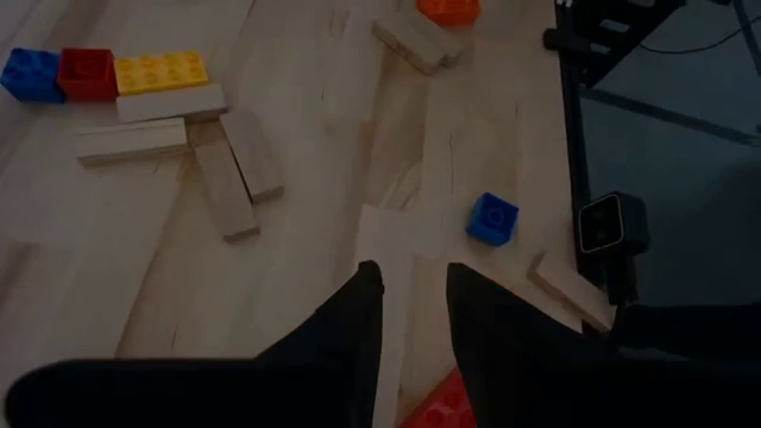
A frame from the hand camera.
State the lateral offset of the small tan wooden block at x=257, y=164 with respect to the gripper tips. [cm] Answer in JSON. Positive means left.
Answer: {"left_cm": 10.7}
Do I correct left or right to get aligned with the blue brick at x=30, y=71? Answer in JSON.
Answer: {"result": "left"}
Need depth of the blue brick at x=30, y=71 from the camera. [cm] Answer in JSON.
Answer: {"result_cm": 27.6}
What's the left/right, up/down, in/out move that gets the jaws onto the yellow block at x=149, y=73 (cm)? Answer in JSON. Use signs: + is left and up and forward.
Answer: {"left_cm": 19.2, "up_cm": 6.0, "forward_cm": 21.9}
